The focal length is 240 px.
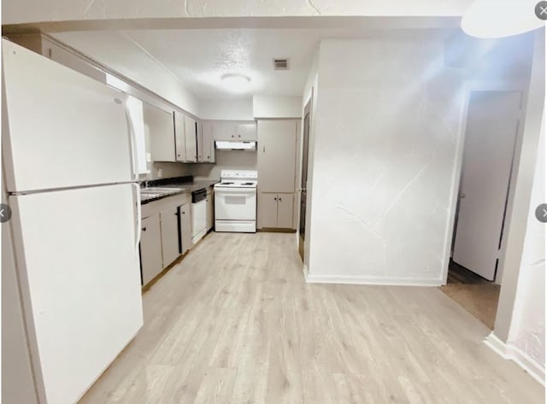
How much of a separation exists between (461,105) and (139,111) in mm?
3362

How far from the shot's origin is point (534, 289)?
1.50 m

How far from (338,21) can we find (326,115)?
0.93 metres

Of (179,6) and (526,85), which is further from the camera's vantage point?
(526,85)

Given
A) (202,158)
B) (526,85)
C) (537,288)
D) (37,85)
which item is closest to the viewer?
(37,85)

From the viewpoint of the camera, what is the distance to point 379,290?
2529mm

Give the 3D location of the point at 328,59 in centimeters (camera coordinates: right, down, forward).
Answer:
(53, -136, 234)

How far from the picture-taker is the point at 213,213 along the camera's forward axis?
4625 mm

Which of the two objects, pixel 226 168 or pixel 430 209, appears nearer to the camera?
pixel 430 209

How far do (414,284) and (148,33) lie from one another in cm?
372

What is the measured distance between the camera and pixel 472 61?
2.24 meters

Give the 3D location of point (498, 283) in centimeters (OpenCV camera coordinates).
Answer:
(247, 89, 268)

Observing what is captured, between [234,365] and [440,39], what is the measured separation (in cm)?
321

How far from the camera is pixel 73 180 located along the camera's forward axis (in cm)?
117

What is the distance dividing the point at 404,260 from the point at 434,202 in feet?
2.23

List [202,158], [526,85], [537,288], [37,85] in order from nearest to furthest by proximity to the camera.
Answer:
[37,85] < [537,288] < [526,85] < [202,158]

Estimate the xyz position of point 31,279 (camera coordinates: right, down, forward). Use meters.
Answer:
(-1.00, 0.32, 1.01)

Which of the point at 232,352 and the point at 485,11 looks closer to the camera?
the point at 485,11

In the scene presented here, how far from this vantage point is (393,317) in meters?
2.07

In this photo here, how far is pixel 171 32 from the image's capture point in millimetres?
2301

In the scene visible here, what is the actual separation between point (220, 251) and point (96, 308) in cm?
226

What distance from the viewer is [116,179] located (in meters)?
1.46

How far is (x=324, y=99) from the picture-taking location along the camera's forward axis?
2385 millimetres
